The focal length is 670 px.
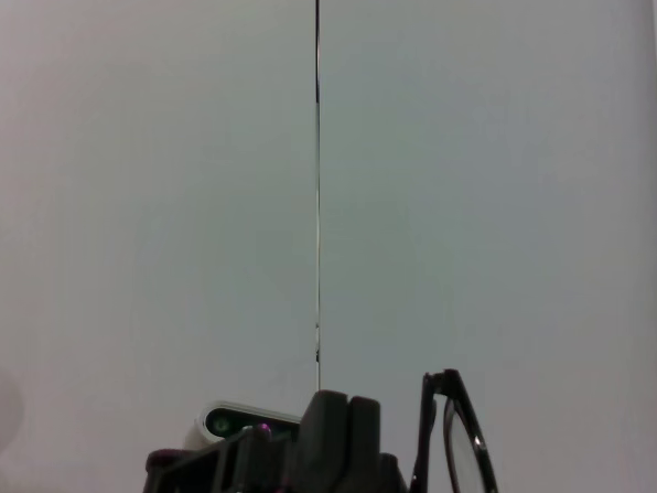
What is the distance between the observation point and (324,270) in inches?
28.62

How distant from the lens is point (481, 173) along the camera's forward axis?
745mm

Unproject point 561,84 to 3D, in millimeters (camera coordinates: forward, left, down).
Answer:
(752, -261, -181)

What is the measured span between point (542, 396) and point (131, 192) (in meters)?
0.496

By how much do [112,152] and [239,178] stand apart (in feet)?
0.455

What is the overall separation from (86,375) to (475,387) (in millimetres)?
410

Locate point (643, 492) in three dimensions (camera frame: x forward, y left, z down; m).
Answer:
(0.714, -0.336, 0.262)

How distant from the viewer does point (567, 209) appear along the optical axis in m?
0.744

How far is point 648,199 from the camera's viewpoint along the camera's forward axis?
74.5cm

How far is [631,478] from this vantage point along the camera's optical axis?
28.20 inches

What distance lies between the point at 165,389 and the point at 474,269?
1.165ft

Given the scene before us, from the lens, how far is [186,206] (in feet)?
2.385

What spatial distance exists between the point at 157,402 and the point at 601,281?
0.496 metres

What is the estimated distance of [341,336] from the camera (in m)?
0.719

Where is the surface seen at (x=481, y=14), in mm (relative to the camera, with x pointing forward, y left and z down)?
(755, -171, -260)

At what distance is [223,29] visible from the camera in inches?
29.65

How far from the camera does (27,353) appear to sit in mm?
695

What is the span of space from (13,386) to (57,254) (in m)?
0.141
